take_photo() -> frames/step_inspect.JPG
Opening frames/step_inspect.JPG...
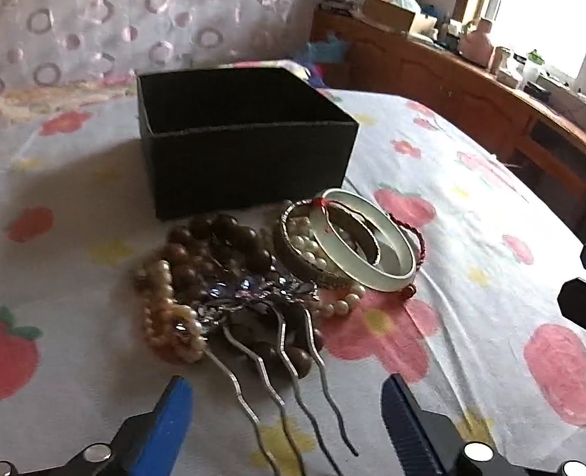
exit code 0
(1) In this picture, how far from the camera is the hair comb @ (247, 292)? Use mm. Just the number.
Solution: 155
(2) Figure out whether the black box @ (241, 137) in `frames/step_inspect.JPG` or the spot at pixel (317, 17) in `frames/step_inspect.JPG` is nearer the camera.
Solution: black box @ (241, 137) in `frames/step_inspect.JPG`
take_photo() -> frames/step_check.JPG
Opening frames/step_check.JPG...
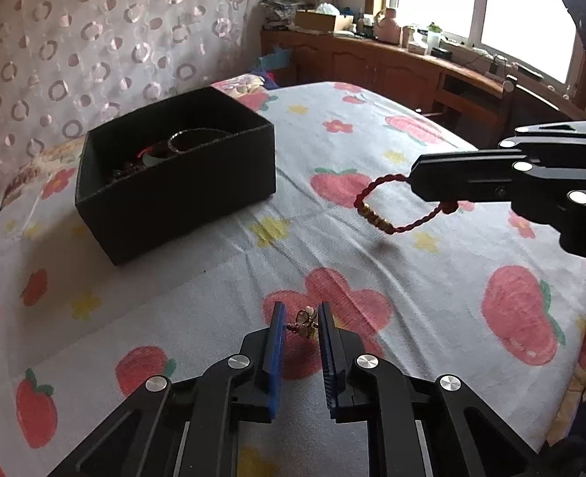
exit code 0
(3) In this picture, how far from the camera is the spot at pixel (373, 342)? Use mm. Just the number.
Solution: 122
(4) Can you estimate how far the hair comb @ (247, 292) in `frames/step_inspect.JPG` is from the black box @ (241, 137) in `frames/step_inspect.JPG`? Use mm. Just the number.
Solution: 87
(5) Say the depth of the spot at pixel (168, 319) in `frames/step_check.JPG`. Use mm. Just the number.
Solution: 130
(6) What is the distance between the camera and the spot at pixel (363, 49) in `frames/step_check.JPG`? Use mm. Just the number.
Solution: 1170
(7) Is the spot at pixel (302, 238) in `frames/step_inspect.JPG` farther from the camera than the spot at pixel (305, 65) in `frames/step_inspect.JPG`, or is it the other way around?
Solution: spot at pixel (305, 65) in `frames/step_inspect.JPG`
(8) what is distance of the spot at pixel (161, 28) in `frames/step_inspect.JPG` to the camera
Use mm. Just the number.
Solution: 1653
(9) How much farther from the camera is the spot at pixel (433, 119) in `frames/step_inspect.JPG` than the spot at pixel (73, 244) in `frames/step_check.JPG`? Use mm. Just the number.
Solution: 280
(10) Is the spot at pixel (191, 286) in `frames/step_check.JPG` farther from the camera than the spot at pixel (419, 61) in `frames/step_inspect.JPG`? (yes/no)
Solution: no
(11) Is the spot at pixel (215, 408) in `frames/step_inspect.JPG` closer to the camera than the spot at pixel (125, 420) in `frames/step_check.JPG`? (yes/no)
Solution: no
